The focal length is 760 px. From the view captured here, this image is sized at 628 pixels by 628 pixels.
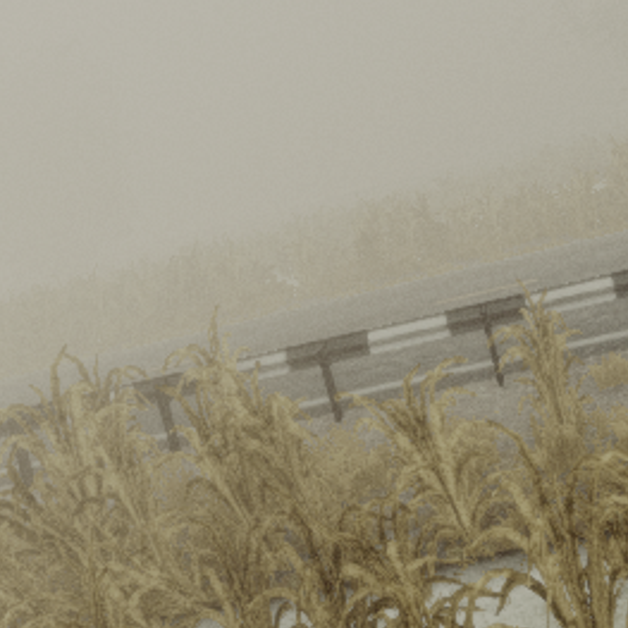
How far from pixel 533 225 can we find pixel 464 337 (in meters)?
9.59

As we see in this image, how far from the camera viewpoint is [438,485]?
18.7 feet

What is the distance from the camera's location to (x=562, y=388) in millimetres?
6438

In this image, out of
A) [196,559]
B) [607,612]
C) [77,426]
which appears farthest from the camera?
[77,426]

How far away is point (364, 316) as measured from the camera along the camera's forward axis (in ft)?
44.9

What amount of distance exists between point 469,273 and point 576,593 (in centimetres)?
1113

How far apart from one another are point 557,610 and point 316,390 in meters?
5.92

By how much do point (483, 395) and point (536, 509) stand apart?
9.98 feet

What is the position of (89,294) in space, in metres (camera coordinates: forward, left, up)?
(21.97, 5.89, 0.72)

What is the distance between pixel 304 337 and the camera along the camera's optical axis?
13.3 meters

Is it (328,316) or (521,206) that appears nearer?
(328,316)

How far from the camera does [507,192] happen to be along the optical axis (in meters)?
29.6

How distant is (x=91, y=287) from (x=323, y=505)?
1681 centimetres

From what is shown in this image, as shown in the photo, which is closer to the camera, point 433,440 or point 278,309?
point 433,440

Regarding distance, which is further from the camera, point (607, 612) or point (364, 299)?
point (364, 299)

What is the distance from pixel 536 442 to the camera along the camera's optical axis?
21.6ft

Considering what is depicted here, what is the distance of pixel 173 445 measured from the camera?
992cm

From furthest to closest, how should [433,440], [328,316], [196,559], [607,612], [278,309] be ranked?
[278,309] > [328,316] > [196,559] > [433,440] > [607,612]

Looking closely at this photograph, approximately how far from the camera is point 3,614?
613cm

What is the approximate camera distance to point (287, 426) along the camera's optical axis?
19.8 feet

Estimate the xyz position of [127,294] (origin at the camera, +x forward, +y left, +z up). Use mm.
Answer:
(22994, 5126, 741)
